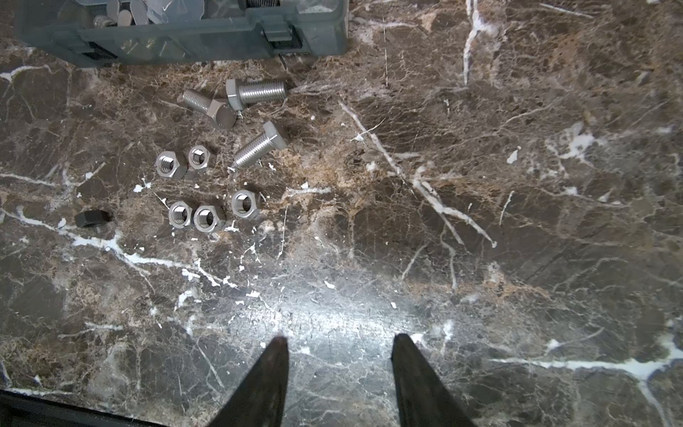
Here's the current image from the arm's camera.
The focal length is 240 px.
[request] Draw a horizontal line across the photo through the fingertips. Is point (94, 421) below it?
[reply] Yes.
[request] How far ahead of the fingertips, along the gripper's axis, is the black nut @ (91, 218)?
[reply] 14.3 centimetres ahead.
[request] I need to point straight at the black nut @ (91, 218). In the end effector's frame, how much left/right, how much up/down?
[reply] It's 24.6 centimetres left and 2.3 centimetres down.
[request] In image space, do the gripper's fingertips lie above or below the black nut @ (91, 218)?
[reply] In the camera image, the gripper's fingertips are below the black nut @ (91, 218).
